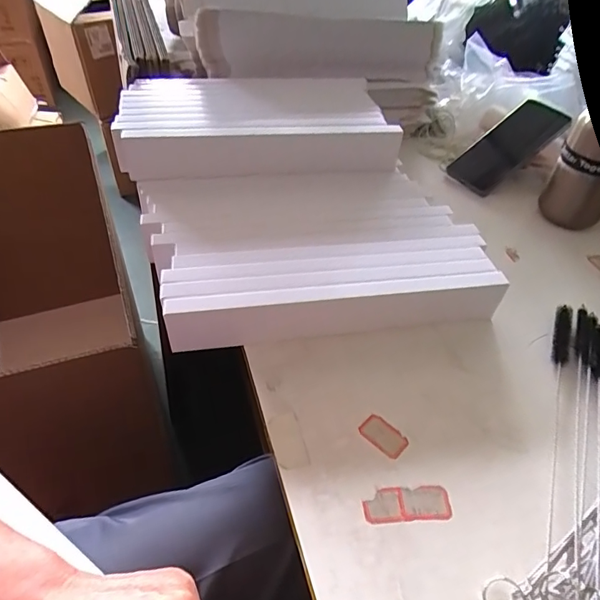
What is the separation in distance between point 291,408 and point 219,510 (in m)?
0.093

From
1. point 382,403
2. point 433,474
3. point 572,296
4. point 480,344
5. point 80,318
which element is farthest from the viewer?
point 80,318

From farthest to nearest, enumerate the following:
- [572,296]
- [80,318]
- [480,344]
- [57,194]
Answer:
[80,318], [57,194], [572,296], [480,344]

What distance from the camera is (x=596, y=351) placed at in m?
0.415

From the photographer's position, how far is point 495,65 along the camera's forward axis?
0.692 meters

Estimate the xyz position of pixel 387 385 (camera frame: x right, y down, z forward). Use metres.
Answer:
(0.075, 0.074, 0.395)

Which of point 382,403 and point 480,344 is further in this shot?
point 480,344

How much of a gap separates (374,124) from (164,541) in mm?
453

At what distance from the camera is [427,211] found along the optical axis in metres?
0.493

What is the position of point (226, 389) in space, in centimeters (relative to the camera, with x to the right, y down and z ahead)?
(-9.1, 11.1, 56.7)

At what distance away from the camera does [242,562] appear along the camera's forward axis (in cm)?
31.9

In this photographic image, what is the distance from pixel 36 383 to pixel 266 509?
29.9cm

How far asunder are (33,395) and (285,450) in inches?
12.17

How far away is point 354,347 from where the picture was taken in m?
0.418

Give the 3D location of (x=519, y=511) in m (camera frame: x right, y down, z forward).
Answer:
(0.152, 0.147, 0.317)

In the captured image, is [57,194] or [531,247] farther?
[57,194]

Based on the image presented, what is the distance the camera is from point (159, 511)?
0.356 m

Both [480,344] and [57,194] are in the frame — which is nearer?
[480,344]

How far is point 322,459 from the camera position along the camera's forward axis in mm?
345

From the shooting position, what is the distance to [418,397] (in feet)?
1.276

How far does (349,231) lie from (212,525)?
0.290 m

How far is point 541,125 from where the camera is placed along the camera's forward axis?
609 mm

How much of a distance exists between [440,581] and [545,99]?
2.198 ft
